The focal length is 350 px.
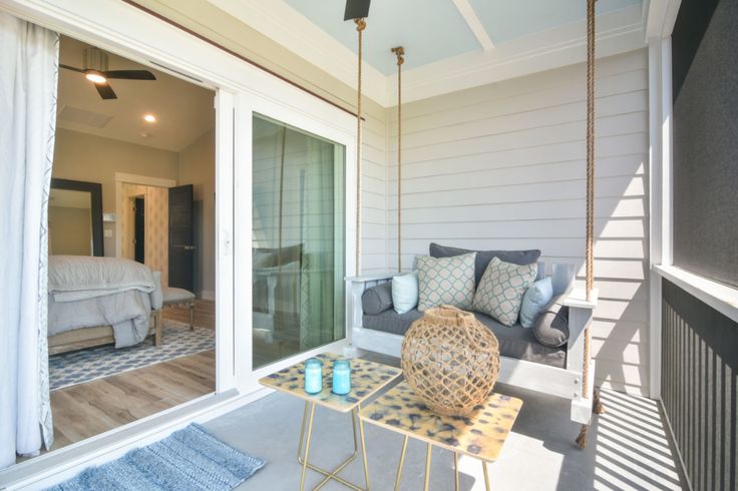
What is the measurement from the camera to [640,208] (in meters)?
2.53

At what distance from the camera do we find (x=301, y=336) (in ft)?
9.44

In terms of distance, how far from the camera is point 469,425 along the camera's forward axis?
3.74 ft

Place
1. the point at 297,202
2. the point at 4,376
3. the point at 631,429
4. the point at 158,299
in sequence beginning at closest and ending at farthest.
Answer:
1. the point at 4,376
2. the point at 631,429
3. the point at 297,202
4. the point at 158,299

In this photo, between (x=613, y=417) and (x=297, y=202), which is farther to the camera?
(x=297, y=202)

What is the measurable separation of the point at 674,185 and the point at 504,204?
1.12 metres

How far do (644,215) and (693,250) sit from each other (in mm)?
866

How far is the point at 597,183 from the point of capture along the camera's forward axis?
8.75 ft

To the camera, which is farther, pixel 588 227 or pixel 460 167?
pixel 460 167

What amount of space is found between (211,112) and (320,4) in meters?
3.50

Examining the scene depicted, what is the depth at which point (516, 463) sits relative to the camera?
1.75 metres

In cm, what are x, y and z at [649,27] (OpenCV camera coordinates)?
(187, -145, 235)

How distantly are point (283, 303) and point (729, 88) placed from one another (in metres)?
2.62

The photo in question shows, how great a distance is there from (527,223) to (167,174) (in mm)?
6194

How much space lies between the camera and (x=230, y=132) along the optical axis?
227 cm

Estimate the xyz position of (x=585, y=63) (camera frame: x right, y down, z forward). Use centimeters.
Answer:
(170, -143, 277)

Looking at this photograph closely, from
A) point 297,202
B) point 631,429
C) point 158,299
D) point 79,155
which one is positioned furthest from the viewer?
point 79,155

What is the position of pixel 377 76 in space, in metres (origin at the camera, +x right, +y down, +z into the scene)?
(0.09, -1.71, 3.55)

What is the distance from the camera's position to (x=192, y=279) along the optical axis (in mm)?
6246

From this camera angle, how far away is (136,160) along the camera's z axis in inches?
234

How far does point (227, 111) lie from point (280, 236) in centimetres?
93

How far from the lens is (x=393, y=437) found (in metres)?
1.97

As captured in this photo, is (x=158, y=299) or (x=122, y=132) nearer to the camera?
(x=158, y=299)
